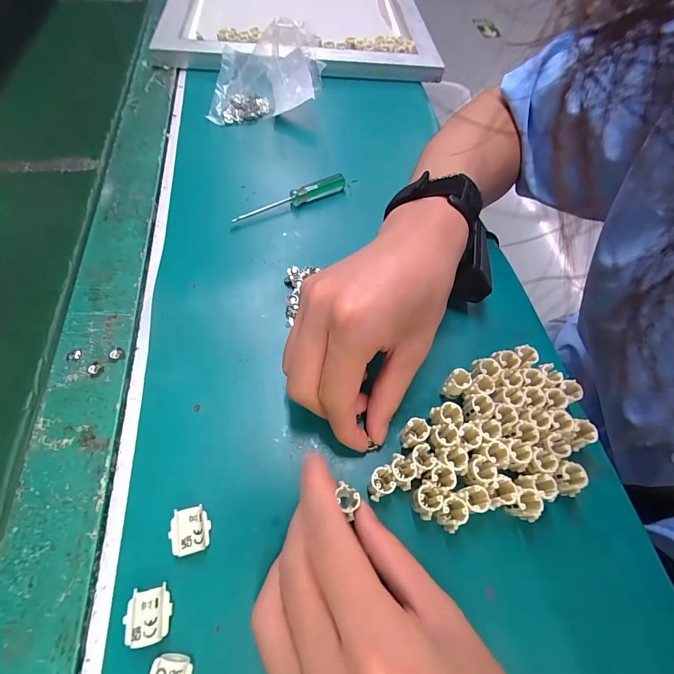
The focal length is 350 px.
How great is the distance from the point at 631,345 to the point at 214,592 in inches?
12.71

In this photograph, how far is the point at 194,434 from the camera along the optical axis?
0.735 ft

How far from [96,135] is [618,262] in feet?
4.275

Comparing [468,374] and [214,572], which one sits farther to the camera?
[468,374]

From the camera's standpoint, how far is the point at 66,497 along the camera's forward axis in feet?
0.651

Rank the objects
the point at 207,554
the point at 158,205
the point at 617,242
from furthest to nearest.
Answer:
1. the point at 158,205
2. the point at 617,242
3. the point at 207,554

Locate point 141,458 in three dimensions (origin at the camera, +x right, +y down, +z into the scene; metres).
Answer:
(-0.118, 0.074, 0.213)

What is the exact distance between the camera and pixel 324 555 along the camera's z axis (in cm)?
14.9

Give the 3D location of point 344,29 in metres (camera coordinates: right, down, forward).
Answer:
(0.016, -0.737, 0.842)

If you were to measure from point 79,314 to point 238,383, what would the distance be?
0.425 ft

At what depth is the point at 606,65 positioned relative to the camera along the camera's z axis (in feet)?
0.837

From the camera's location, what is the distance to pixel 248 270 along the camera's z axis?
29.2cm

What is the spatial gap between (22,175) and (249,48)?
298 millimetres

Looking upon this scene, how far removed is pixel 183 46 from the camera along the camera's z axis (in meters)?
0.413

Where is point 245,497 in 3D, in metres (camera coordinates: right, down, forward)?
(-0.054, 0.095, 0.209)

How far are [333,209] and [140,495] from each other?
0.955 ft

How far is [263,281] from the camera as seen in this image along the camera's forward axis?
285 mm

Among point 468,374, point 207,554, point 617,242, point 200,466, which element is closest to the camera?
point 207,554

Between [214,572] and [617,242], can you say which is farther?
[617,242]

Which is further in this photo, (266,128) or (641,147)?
(266,128)

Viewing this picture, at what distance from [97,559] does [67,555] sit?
0.015 meters

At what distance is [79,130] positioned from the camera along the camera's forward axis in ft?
3.378

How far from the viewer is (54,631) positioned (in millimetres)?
170
